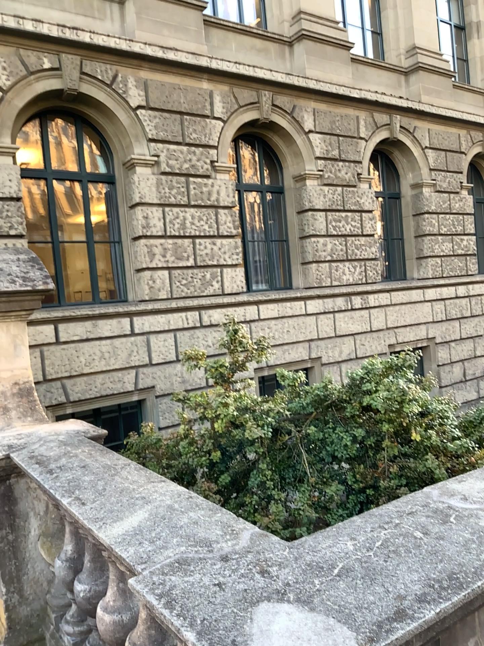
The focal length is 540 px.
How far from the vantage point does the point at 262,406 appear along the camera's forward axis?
2.77m

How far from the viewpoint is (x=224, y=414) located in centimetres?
265

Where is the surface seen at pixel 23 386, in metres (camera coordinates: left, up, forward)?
(1.35, -0.43, 3.31)

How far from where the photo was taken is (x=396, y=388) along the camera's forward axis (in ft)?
8.46

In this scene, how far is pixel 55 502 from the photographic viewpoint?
203cm

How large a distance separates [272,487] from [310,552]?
5.54ft

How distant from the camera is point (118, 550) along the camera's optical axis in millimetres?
1401

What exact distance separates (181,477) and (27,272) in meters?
1.63

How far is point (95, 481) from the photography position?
188 cm

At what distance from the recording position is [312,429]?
10.1ft

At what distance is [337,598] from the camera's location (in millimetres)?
1065

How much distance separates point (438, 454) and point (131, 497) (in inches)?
71.7

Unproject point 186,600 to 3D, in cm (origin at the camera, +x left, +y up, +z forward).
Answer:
(11, -59, 111)

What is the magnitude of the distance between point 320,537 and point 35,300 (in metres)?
2.66

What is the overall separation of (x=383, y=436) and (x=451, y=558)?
170 centimetres

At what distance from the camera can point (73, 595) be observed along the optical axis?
86.7 inches

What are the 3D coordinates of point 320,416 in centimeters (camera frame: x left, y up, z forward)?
(-49, -63, 335)

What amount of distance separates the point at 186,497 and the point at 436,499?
0.74 metres
